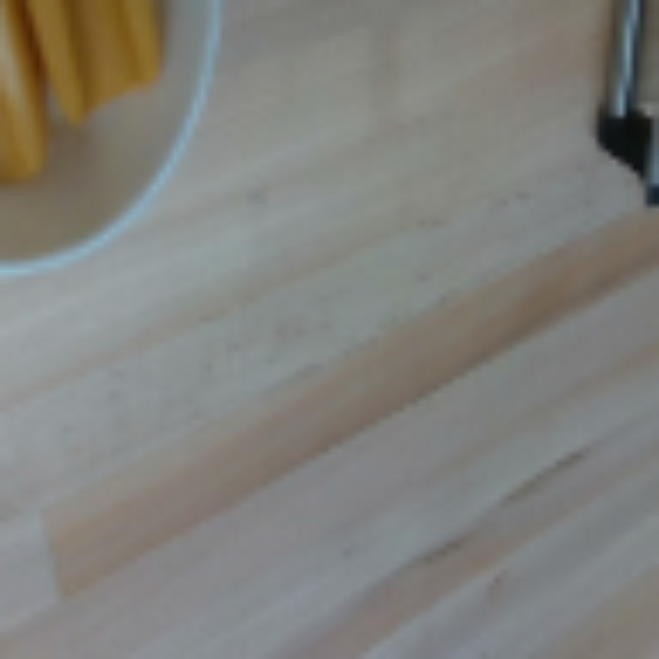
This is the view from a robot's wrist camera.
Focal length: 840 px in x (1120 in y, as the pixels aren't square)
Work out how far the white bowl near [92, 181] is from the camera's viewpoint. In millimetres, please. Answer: 282 millimetres.
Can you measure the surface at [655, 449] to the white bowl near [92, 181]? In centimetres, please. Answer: About 38.5 centimetres apart.
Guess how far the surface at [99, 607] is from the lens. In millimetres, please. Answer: Close to 366 millimetres.
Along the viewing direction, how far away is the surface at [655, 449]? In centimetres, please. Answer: The depth is 52.8 centimetres.
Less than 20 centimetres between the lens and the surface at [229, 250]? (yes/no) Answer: No
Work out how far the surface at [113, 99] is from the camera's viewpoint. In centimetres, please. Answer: It's roughly 28.7 centimetres from the lens.
